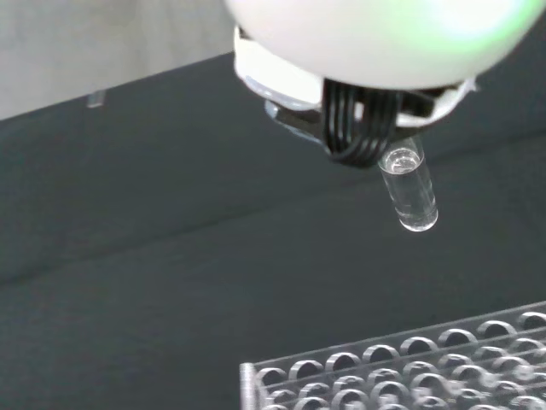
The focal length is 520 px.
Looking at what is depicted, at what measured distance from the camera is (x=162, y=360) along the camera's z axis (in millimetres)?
449

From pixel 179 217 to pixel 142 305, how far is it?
10.9 centimetres

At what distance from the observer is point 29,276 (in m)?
0.553

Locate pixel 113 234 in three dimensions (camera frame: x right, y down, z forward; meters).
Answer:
(-0.175, 0.031, 0.567)

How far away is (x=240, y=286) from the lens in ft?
1.583

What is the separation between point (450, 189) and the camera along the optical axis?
505 millimetres

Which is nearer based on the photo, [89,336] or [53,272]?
[89,336]

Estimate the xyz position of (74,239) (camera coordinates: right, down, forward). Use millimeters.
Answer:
(-220, 37, 576)

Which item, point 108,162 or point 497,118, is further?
point 108,162

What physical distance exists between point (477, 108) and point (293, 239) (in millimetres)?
254

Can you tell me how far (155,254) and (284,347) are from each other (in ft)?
0.587

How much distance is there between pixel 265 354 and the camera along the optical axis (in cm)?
43.1

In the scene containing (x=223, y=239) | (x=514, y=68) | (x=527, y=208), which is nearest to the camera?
(x=527, y=208)

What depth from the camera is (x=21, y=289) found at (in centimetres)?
54.3

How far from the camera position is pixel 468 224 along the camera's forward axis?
0.473 m

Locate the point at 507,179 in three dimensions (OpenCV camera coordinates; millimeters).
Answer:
(219, -25, 497)

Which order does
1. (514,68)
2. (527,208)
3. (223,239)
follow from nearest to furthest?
(527,208) < (223,239) < (514,68)

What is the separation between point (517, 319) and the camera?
0.337 metres

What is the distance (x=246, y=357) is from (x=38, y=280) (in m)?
0.252

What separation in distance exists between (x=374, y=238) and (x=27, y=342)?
33.9 centimetres

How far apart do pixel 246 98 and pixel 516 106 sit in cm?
32.1

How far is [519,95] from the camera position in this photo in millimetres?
571

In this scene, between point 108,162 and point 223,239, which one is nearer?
point 223,239
